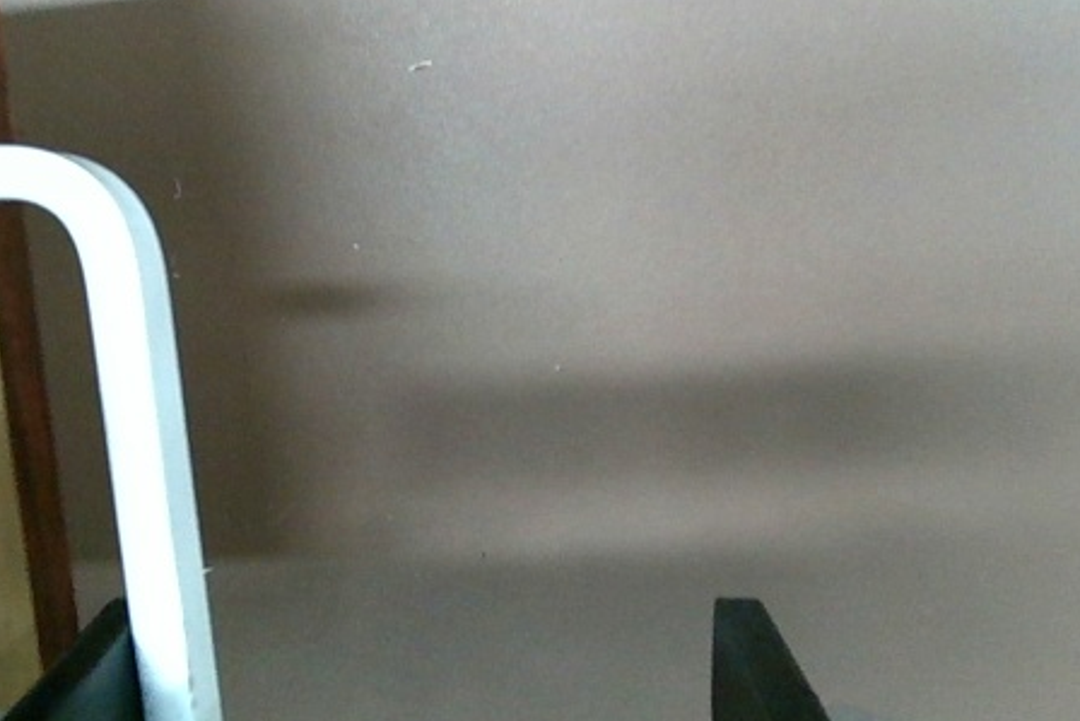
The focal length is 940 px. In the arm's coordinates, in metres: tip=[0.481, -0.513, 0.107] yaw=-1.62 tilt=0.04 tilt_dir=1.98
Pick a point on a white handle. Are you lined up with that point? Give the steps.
White handle: at (97, 208)
Going straight down, the gripper lands at: (478, 436)
Offset right in the image: about -0.044 m
Offset up in the image: about 0.075 m
Image right, in the arm's axes = (cos(yaw), sin(yaw)) = (cos(-1.62), sin(-1.62)) = (-0.049, -0.999)
Image up, in the arm's axes = (-sin(yaw), cos(yaw)) = (0.999, -0.049)
Move = offset right * image right + offset up * image up = -0.044 * (-0.049, -0.999) + 0.075 * (0.999, -0.049) = (0.077, 0.040) m
Goal = tip + move = (0.481, -0.513) + (0.077, 0.040) = (0.558, -0.473) m
Distance to move = sqrt(0.077^2 + 0.040^2) = 0.087 m
Lined up (within 0.02 m)? 0.087 >= 0.02, so no
